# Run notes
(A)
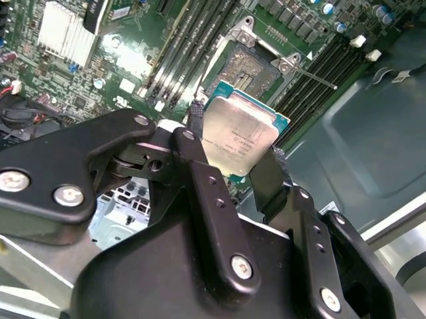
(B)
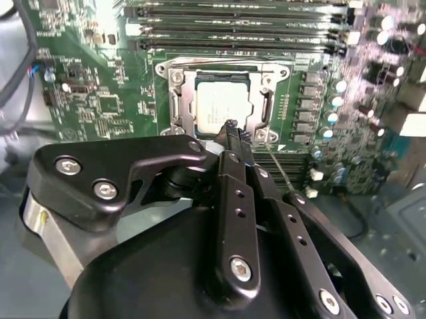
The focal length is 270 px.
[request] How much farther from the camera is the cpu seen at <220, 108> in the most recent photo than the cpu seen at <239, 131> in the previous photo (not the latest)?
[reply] 6.7 cm
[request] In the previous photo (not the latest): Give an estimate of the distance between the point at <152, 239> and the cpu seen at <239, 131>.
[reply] roughly 9.0 cm
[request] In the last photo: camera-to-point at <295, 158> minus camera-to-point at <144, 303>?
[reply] roughly 18.8 cm
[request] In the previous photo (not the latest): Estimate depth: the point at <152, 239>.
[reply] roughly 6.5 cm
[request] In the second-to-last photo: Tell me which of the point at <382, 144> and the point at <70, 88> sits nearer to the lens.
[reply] the point at <382, 144>
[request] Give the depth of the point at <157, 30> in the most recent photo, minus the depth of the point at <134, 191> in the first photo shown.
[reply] -17.2 cm
